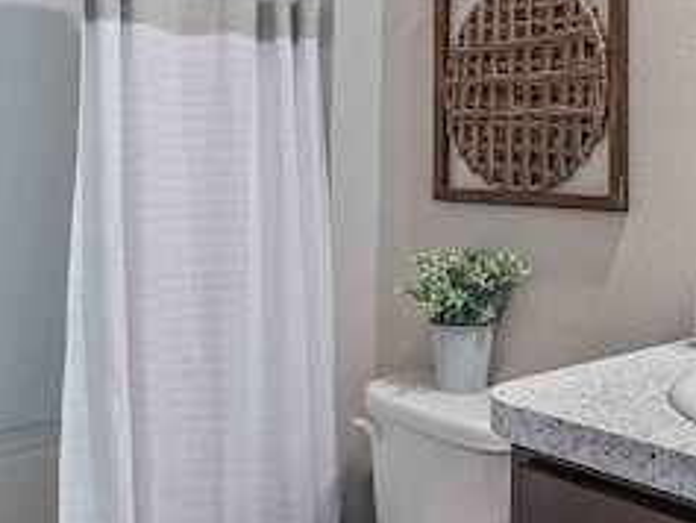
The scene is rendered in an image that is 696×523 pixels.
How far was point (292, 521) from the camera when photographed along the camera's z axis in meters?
1.70

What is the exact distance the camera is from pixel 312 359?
170 centimetres

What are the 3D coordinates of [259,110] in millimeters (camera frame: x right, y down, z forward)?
(-167, -297, 1645)

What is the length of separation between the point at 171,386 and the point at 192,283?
0.19 meters

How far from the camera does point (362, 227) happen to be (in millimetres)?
1891

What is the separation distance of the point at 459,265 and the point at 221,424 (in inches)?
21.1

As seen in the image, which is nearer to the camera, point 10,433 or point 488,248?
point 488,248

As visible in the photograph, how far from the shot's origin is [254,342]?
1.63m

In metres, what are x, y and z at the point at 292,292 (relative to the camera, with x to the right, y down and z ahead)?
(-0.10, 0.06, 1.67)

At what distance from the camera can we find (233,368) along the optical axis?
1614 mm

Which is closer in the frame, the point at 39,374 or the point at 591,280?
the point at 591,280

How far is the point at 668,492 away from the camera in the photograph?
0.79 m

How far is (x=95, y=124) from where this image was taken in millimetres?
1432

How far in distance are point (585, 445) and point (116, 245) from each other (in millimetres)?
890

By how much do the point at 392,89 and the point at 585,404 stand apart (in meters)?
1.10

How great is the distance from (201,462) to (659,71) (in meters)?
1.08

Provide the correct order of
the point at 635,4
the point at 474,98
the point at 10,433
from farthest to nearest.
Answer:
the point at 10,433
the point at 474,98
the point at 635,4

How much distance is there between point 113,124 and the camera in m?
1.44

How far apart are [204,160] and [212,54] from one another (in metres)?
0.20

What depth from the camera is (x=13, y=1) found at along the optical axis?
208 cm

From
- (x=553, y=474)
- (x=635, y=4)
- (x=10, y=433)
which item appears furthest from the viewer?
(x=10, y=433)

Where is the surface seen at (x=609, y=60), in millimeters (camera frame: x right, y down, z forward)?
(453, -348, 1404)

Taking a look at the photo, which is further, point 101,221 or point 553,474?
point 101,221
